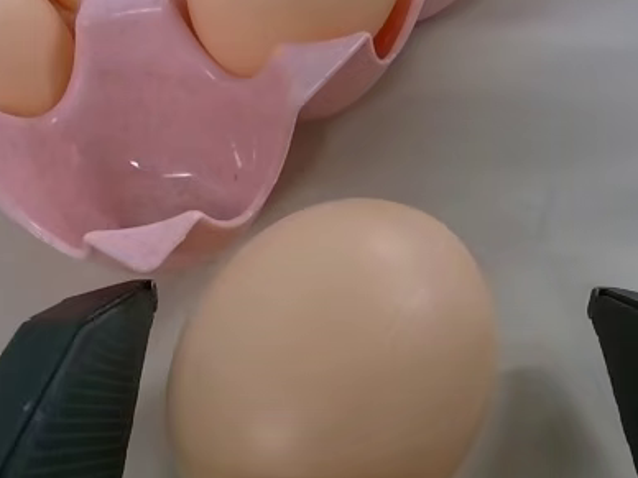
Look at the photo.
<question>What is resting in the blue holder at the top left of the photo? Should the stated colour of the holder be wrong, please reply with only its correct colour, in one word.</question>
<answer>Pink</answer>
<question>Need to know if point (188, 79) is further from the camera than point (114, 376). (Y/N)</question>
<answer>Y</answer>
<question>I'd like the distance from the camera to point (206, 321). (Unit: millimeters) Use a full sentence.</question>
<answer>From where the picture was taken, point (206, 321) is about 86 mm away.</answer>
<question>how far between point (337, 362) and the loose egg seen at (332, 378)
(Unit: millimeters) Use a full sentence.</question>
<answer>distance from point (337, 362) to the loose egg seen at (332, 378) is roughly 2 mm</answer>
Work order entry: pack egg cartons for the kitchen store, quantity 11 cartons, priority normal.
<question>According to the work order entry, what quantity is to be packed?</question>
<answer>11 cartons</answer>
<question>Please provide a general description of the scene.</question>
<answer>A light brown egg lies on a pale grey surface between two dark gripper fingers. At the upper left, a glossy pink holder contains further eggs and has an empty compartment at the front.</answer>
<question>does the camera sit more than 140 mm from the loose egg seen at (332, 378)
(Y/N)</question>
<answer>N</answer>
